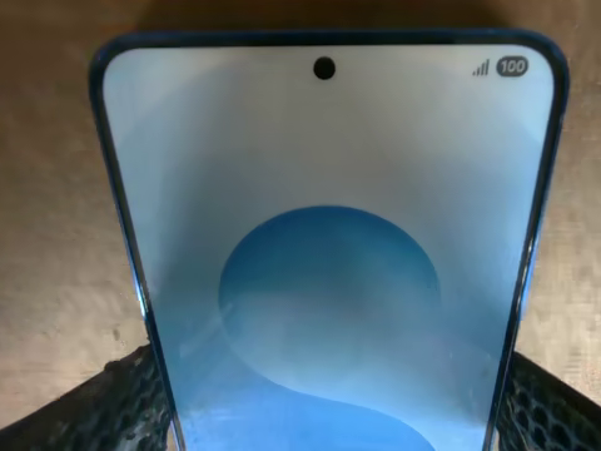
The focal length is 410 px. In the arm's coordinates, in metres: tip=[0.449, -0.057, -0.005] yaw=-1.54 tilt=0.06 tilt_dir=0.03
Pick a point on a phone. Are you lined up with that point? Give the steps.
Phone: at (331, 158)
Spot straight below the gripper: (337, 370)
Gap right in the image ≈ -0.001 m
Gap up in the image ≈ 0.053 m
Image right, in the arm's axes = (cos(yaw), sin(yaw)) = (cos(-1.54), sin(-1.54)) = (0.031, -1.000)
Image up, in the arm's axes = (-sin(yaw), cos(yaw)) = (1.000, 0.031)
Move = gap right × image right + gap up × image up = -0.001 × (0.031, -1.000) + 0.053 × (1.000, 0.031) = (0.053, 0.003) m
New position = tip + move = (0.449, -0.057) + (0.053, 0.003) = (0.502, -0.054) m
Distance to move = √(0.053² + 0.003²) = 0.053 m
Lined up (within 0.02 m)? 0.053 ≥ 0.02, so no
